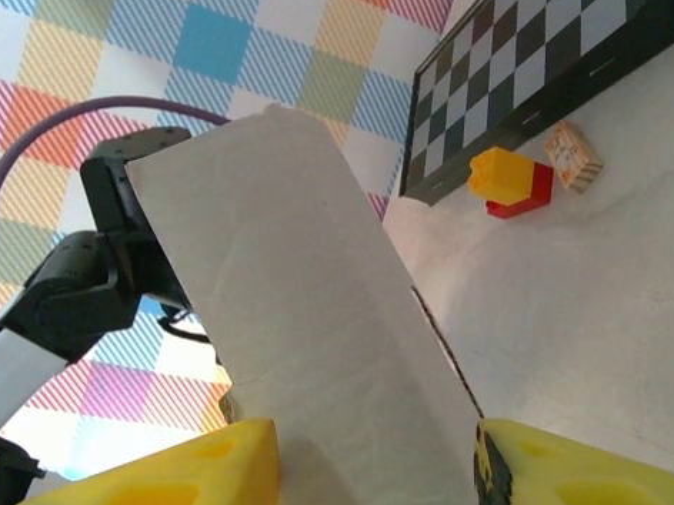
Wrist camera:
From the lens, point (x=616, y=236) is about 366 millimeters away.
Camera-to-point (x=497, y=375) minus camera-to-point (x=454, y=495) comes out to 361 millimeters.
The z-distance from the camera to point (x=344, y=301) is 103 millimeters.
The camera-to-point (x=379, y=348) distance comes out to 101 millimeters.
